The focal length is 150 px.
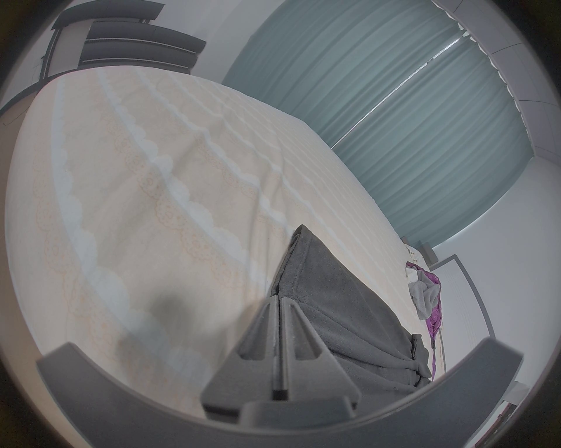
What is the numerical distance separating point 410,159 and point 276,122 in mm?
1485

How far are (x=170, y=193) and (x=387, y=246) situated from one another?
2.232 ft

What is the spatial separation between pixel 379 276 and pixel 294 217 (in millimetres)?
252

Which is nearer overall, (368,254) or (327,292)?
(327,292)

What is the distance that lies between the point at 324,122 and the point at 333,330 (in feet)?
5.541

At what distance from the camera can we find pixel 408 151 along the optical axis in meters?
1.094

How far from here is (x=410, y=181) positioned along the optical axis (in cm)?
120.8

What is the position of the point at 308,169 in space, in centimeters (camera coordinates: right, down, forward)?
(6.9, -12.7, 34.3)

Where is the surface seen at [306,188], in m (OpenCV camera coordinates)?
(0.048, -0.063, 0.265)

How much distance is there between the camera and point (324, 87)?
1.140 meters

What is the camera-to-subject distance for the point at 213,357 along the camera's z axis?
63 mm

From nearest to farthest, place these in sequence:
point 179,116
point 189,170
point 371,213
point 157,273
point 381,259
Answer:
point 157,273 < point 189,170 < point 179,116 < point 381,259 < point 371,213

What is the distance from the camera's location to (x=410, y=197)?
127.2 cm

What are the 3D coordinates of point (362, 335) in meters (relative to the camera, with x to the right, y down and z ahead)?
(0.093, 0.125, 0.132)

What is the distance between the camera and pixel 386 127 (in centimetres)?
108.8

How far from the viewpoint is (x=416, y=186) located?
3.930 feet

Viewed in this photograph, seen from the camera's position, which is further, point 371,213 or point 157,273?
point 371,213

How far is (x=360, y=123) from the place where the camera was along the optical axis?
1.175 metres

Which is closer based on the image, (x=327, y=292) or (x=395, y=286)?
(x=327, y=292)

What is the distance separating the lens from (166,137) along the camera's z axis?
11.7cm

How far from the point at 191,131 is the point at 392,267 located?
0.599m

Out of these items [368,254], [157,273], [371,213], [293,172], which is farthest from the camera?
[371,213]

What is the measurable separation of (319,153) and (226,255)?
1.990 feet
